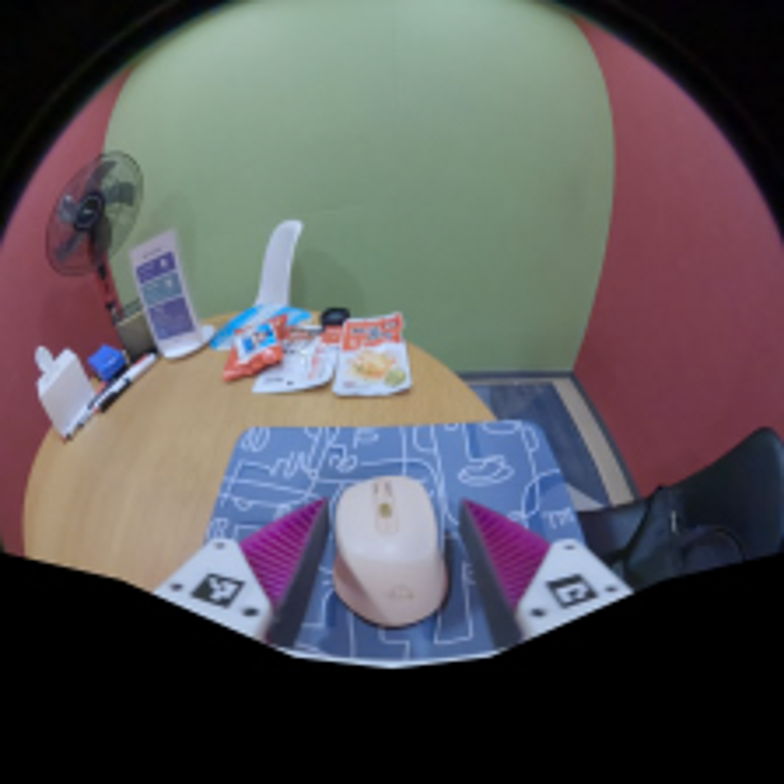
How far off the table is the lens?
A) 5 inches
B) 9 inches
B) 9 inches

